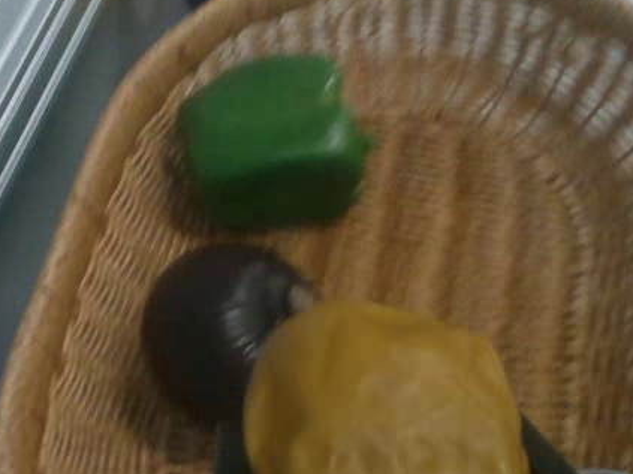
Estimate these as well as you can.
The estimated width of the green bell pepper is 83 mm.
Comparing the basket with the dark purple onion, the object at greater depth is the basket.
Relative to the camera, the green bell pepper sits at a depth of 393 mm.
